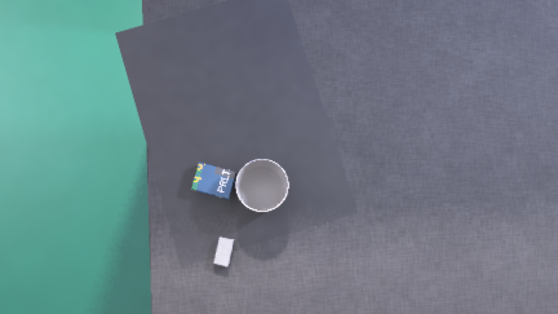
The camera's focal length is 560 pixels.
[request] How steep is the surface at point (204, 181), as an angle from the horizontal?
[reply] ~0 deg
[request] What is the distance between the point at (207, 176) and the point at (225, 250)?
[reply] ~4 inches
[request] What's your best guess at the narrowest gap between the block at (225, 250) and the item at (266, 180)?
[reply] ~2 inches
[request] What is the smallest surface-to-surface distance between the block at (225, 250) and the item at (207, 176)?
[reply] ~2 inches
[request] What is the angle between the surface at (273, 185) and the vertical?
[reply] ~90 deg
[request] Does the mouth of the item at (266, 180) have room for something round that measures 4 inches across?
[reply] nope
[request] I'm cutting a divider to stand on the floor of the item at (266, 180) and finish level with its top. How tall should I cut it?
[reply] ~2 inches
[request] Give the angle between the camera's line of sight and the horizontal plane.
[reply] ~81 deg
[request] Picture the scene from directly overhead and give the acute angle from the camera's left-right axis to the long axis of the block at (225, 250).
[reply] ~78 deg
